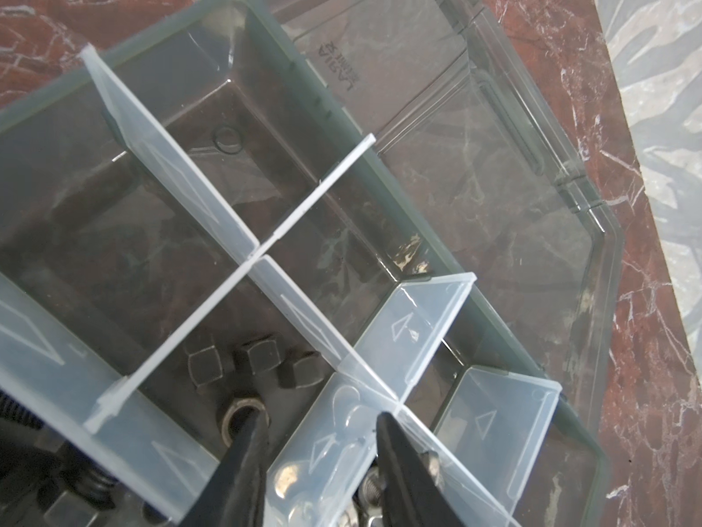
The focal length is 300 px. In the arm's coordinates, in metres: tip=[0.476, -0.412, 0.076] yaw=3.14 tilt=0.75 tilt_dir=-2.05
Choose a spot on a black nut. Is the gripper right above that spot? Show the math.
Black nut: pixel (302, 368)
Spot straight below the gripper: (276, 393)
Error right in the picture ≈ 0.009 m
Error up in the picture ≈ 0.012 m
Picture right, in the arm's axes = (cos(yaw), sin(yaw)) = (cos(3.14), sin(3.14)) = (-1.000, 0.002)
Picture up, in the arm's axes = (-sin(yaw), cos(yaw)) = (-0.002, -1.000)
Move = error right * picture right + error up * picture up = 0.009 * (-1.000, 0.002) + 0.012 * (-0.002, -1.000) = (-0.009, -0.012) m
Goal = tip + move = (0.476, -0.412) + (-0.009, -0.012) = (0.467, -0.424) m
Distance to move = sqrt((-0.009)^2 + (-0.012)^2) = 0.015 m
Lined up (within 0.02 m)? 0.015 < 0.02, so yes
